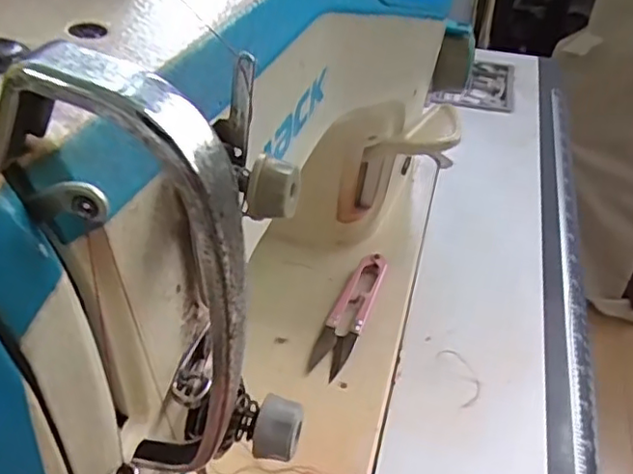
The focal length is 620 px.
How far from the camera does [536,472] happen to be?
298 millimetres

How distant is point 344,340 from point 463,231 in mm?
146

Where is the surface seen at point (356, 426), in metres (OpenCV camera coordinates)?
(0.021, 0.098, 0.321)

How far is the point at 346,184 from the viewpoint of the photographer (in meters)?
0.391

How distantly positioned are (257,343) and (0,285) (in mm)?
268

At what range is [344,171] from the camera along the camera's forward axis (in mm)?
381

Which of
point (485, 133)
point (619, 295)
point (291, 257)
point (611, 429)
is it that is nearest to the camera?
point (291, 257)

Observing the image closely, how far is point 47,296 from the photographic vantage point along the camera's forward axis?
0.108 m

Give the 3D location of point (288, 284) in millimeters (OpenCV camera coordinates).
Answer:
(-18, 31, 401)

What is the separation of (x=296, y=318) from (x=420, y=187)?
0.173 m

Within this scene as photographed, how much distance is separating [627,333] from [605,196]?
298 millimetres

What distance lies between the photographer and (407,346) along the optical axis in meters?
0.365

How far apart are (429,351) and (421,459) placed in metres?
0.070

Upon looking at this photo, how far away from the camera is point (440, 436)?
319 millimetres

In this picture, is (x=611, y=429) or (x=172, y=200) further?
(x=611, y=429)

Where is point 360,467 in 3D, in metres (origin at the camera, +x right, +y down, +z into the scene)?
(0.021, 0.113, 0.304)

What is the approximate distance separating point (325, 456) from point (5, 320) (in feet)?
0.760

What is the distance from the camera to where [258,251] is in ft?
1.377

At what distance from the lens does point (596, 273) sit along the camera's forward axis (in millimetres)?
1286

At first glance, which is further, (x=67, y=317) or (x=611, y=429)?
(x=611, y=429)

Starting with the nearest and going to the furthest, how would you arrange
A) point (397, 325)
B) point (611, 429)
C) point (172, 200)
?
1. point (172, 200)
2. point (397, 325)
3. point (611, 429)

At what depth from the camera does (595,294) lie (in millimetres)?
1319
